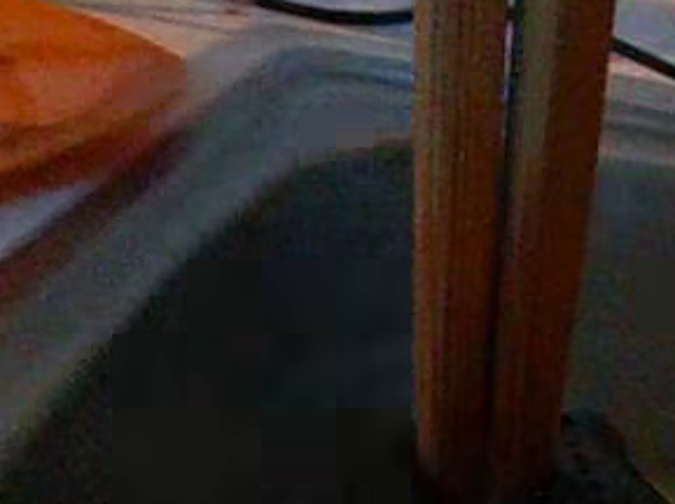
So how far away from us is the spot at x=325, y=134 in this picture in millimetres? 324 millimeters.
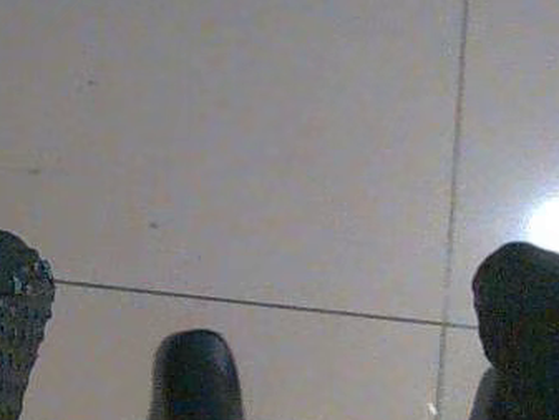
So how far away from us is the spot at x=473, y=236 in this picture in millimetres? 671 millimeters.
